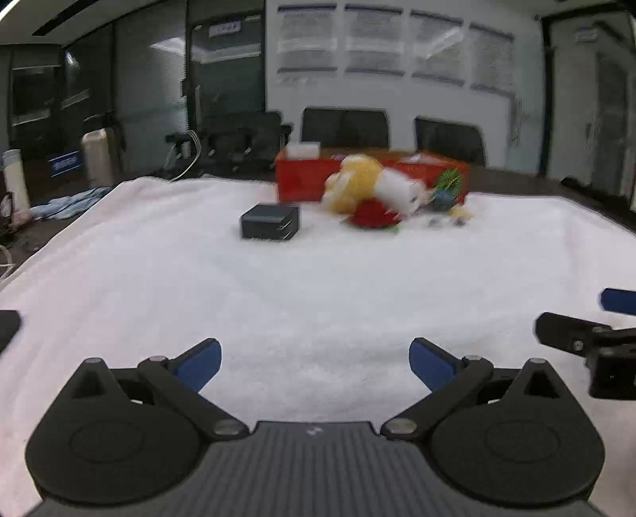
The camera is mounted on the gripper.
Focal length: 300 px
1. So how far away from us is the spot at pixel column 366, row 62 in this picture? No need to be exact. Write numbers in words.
Two hundred thirty-nine centimetres
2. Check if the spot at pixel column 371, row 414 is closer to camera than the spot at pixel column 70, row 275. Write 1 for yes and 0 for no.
1
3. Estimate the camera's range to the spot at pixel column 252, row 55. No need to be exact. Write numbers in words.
Two hundred forty-three centimetres
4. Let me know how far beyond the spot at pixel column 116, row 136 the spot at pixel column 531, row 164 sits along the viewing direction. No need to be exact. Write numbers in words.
One hundred eighty-seven centimetres
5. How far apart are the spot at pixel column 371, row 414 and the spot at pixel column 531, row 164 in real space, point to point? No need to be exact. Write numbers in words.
Three hundred seventy-four centimetres
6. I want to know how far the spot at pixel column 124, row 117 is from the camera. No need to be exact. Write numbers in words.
Two hundred seventy-one centimetres
